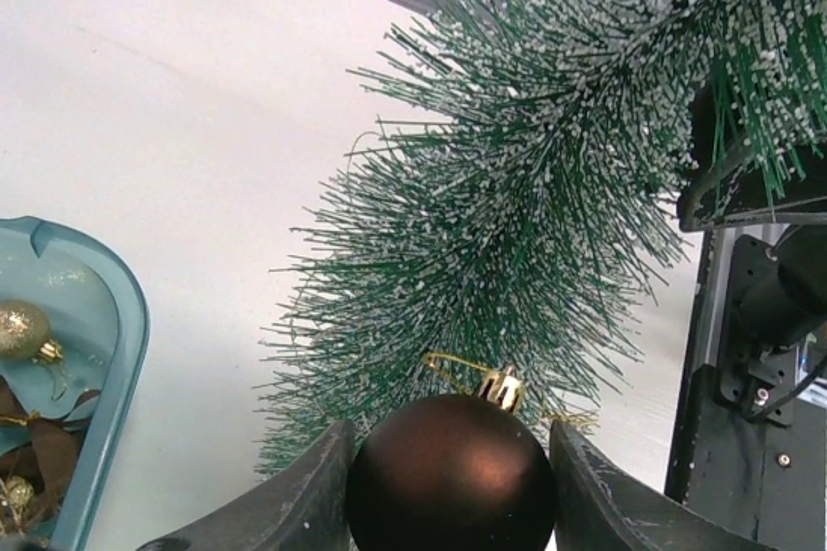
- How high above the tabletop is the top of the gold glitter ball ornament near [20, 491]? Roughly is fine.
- About 26 mm
